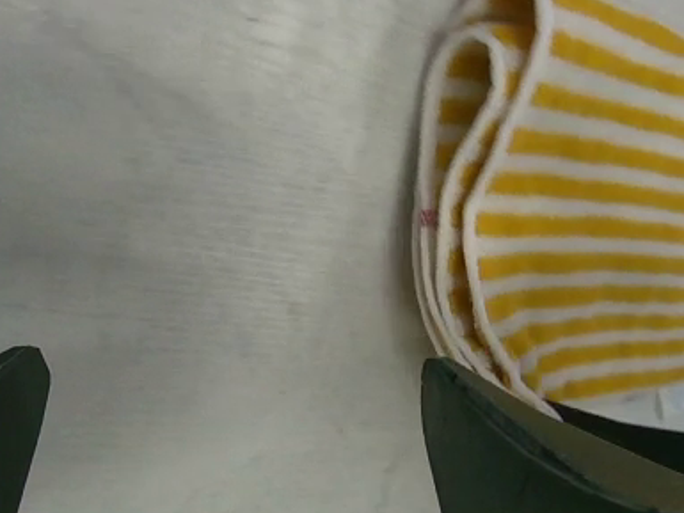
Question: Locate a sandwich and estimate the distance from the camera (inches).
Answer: This image doesn't seem to have a sandwich in it.

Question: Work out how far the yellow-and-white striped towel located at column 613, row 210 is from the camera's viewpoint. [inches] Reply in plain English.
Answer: The yellow-and-white striped towel located at column 613, row 210 sits 12.9 inches from the camera.

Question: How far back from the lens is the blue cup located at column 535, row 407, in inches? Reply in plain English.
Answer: There isn't a blue cup in this view.

